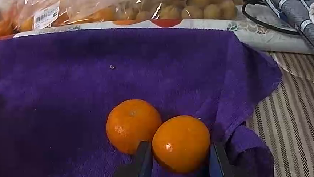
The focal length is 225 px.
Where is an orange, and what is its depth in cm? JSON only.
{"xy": [181, 144], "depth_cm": 11.0}
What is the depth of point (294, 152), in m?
0.155
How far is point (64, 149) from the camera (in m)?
0.162
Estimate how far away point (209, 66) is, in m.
0.199
